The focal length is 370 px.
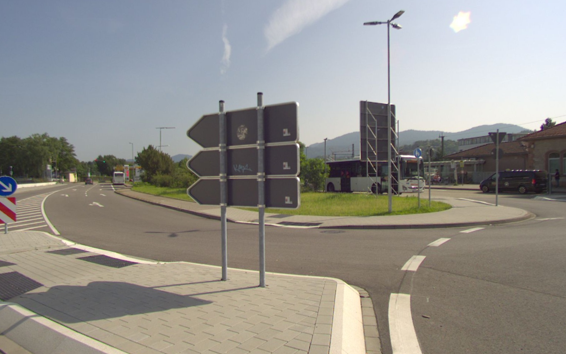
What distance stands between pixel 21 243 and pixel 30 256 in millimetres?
1528

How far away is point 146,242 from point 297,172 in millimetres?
7470

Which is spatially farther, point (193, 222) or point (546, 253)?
point (193, 222)

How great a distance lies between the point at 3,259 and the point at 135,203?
23.8 metres

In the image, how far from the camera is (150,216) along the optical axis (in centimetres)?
1983

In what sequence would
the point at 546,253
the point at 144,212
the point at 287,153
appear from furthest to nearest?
the point at 144,212
the point at 546,253
the point at 287,153

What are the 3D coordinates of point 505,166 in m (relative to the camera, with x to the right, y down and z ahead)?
(26.78, -1.23, 45.68)

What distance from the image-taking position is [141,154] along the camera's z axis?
2897 inches

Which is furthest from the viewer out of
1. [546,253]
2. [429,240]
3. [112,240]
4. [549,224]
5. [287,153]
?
[549,224]

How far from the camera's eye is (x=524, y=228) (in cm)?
1253

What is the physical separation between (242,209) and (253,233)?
732 cm

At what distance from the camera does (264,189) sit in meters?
4.85

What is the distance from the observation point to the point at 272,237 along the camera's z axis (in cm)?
1142

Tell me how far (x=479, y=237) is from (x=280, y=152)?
8235mm

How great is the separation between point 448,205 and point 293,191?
56.4ft

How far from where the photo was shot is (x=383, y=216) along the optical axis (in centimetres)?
1552

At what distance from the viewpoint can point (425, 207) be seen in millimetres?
16737

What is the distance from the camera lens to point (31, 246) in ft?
28.6

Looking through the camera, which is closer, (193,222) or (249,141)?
(249,141)

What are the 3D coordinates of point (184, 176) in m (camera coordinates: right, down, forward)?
(-11.76, -0.06, 43.45)

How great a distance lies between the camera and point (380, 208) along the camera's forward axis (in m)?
18.4

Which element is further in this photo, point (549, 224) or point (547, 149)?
point (547, 149)

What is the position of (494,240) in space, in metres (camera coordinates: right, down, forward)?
(5.61, 1.63, 10.10)
